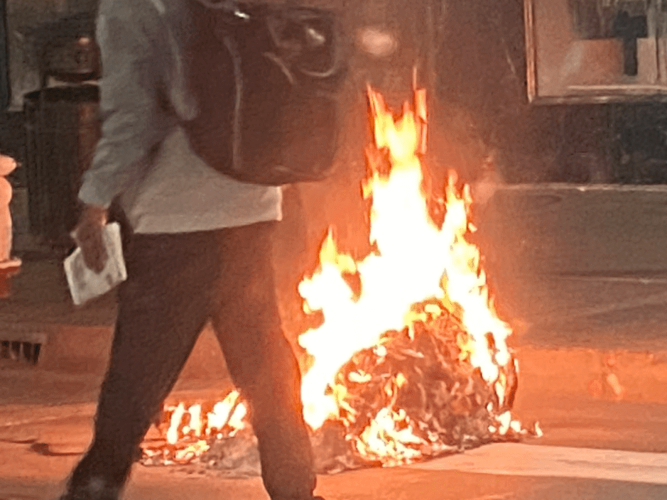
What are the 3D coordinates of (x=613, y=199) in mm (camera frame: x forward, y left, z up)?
(17149, -1831, 327)

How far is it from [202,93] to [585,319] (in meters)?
4.47

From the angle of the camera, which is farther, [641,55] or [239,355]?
[641,55]

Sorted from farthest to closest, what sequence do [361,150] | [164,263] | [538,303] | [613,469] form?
[361,150]
[538,303]
[613,469]
[164,263]

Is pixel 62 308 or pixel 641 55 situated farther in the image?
pixel 641 55

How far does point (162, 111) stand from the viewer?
24.3 ft

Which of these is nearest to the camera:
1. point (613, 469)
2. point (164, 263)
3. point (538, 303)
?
point (164, 263)

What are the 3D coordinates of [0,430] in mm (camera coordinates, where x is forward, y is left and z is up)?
(10600, 1333, -720)

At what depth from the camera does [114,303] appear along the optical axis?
13348 mm

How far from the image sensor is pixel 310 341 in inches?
373

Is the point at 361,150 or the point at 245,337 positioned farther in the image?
the point at 361,150

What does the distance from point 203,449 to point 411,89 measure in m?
6.43

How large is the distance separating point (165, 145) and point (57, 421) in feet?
11.5

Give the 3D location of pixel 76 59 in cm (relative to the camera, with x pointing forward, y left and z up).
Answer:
(1514, 148, 110)

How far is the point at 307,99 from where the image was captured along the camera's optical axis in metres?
7.40

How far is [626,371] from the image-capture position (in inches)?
413

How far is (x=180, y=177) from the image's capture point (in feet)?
24.2

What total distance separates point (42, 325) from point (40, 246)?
2962mm

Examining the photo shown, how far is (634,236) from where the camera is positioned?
1499 cm

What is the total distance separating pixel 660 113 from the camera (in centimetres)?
1742

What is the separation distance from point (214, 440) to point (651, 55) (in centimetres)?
890

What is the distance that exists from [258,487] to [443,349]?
1.04m

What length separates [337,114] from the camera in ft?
24.6
